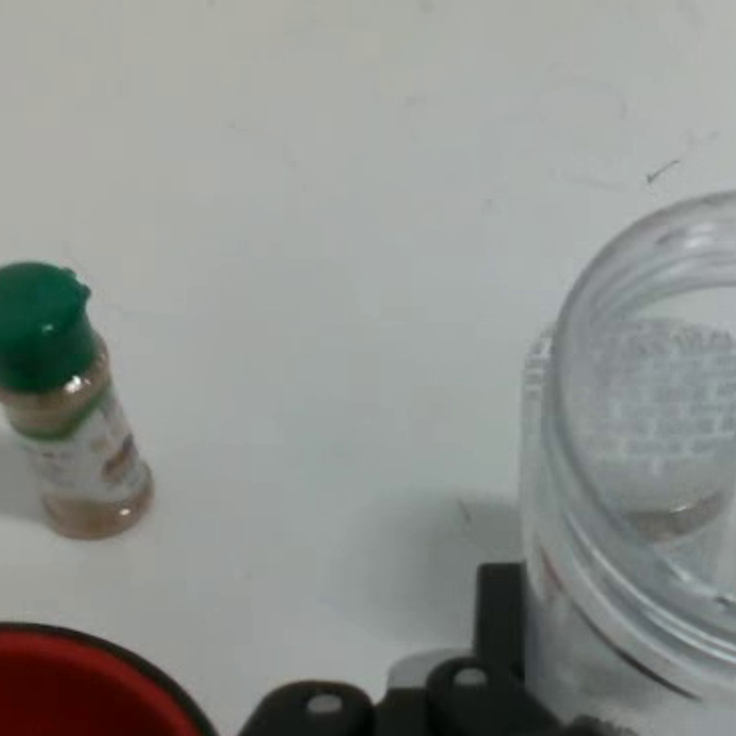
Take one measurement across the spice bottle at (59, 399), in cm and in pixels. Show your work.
Actual size: about 3.4 cm
Opposite edges: (11, 421), (110, 377)
Size in pixels = sqrt((110 - 11)^2 + (421 - 377)^2) = 108 px
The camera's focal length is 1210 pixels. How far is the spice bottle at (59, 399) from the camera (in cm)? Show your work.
Depth = focal length * actual size / size in pixels = 1210 * 3.4 / 108 = 38.1 cm
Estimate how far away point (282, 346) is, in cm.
50.1
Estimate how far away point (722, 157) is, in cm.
57.7
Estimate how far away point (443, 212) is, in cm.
55.2
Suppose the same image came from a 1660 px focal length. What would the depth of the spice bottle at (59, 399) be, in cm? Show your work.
Depth = focal length * actual size / size in pixels = 1660 * 3.4 / 108 = 52.3 cm
